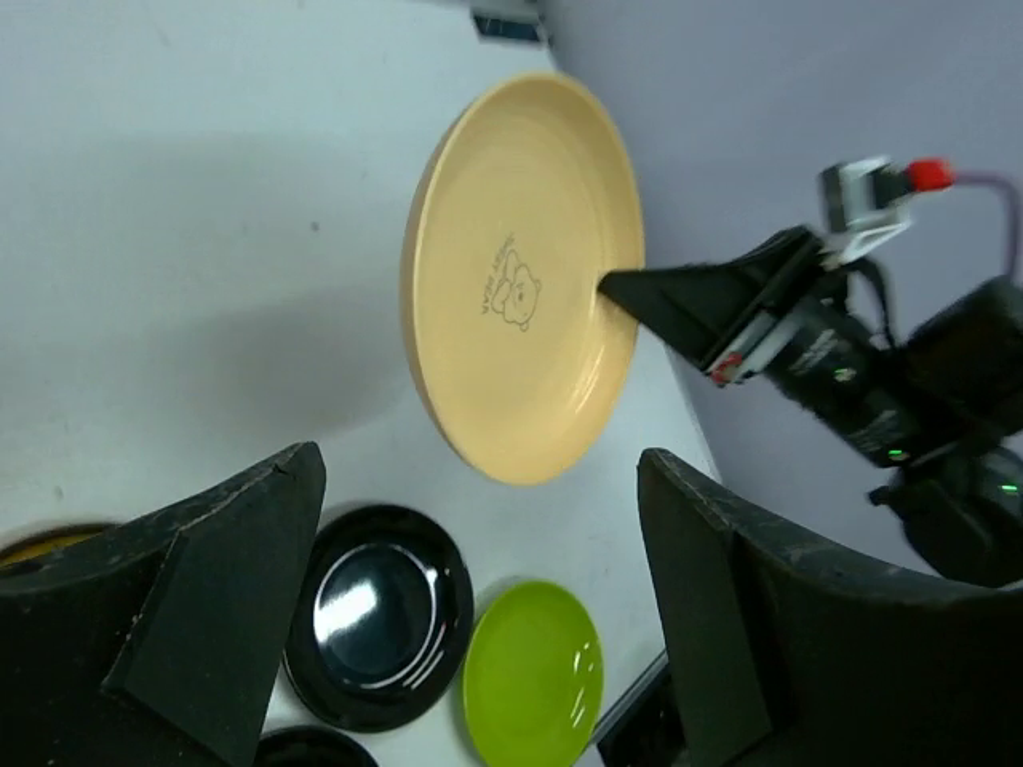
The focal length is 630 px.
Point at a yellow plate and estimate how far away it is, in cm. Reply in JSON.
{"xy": [528, 214], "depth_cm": 32.0}
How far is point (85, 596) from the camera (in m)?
0.067
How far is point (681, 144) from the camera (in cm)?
72.6
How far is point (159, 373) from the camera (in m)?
0.391
